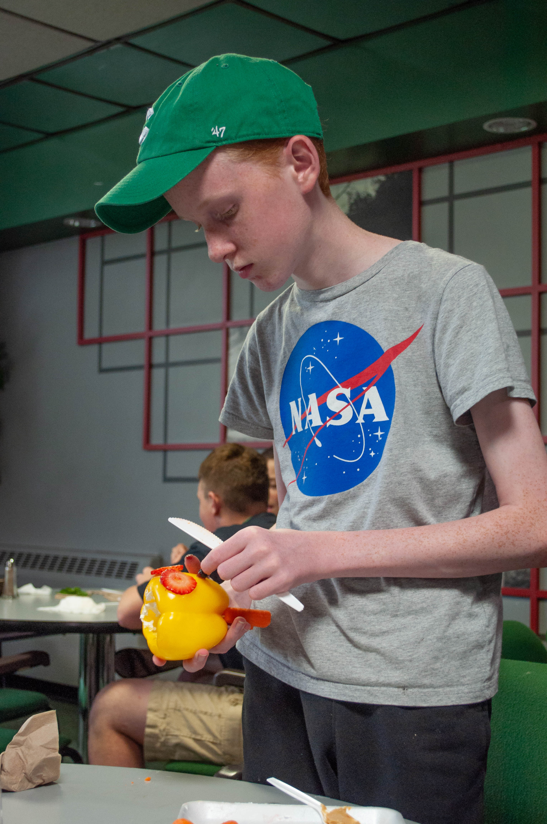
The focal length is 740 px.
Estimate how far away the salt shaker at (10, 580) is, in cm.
317.2
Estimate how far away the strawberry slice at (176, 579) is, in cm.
83.6
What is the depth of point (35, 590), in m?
3.369
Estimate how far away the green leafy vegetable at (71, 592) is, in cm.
321.3
